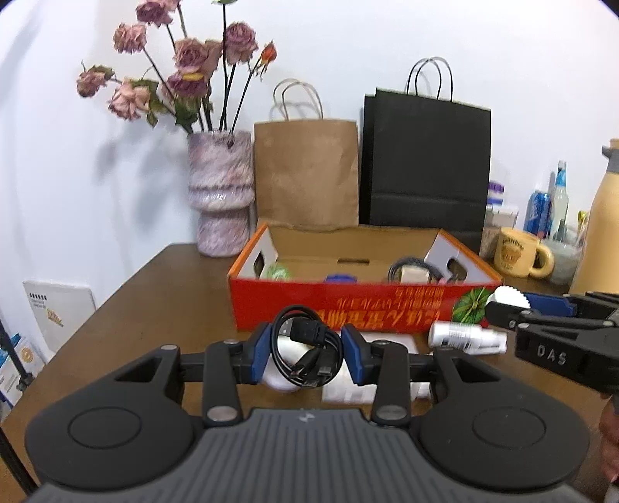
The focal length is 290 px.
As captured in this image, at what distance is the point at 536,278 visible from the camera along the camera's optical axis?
46.7cm

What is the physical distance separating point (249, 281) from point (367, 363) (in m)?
0.223

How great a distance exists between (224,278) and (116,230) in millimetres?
431

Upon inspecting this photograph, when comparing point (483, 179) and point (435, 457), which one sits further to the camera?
point (483, 179)

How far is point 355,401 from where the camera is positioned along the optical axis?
0.724 feet

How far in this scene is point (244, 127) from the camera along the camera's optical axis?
56.7 centimetres

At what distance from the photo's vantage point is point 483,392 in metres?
0.060

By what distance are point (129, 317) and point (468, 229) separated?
0.624 meters

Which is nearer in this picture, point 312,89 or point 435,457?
point 435,457

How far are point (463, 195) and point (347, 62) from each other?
371 mm

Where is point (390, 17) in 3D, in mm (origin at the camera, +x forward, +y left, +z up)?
(466, -187, 549)

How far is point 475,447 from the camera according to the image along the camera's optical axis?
4.2 centimetres

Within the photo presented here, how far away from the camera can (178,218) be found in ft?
2.099

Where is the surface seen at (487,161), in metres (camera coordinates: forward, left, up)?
(0.479, -0.362, 0.195)

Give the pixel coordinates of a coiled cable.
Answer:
(306, 354)

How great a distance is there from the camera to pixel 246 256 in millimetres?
371

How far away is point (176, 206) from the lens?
629 mm

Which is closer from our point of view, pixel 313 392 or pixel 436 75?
pixel 313 392
